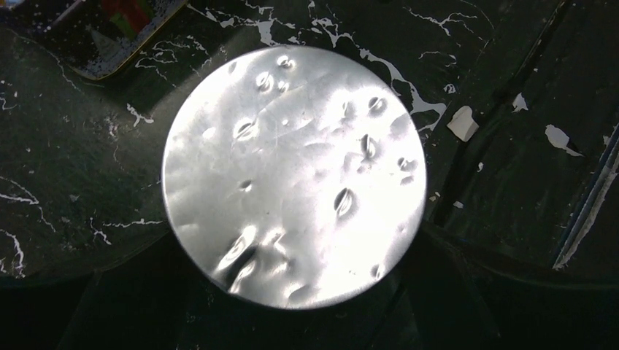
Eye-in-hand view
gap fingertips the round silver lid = 57 millimeters
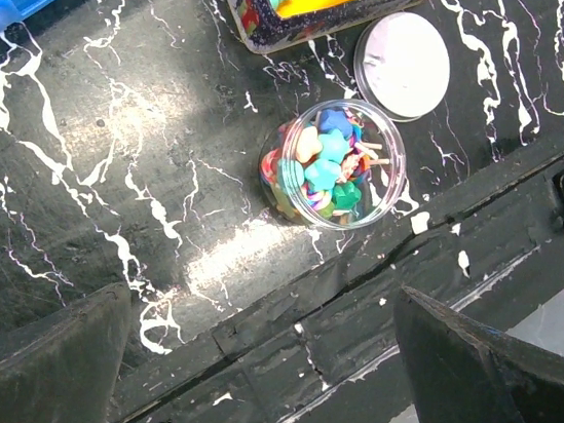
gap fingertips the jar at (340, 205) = 180 millimeters
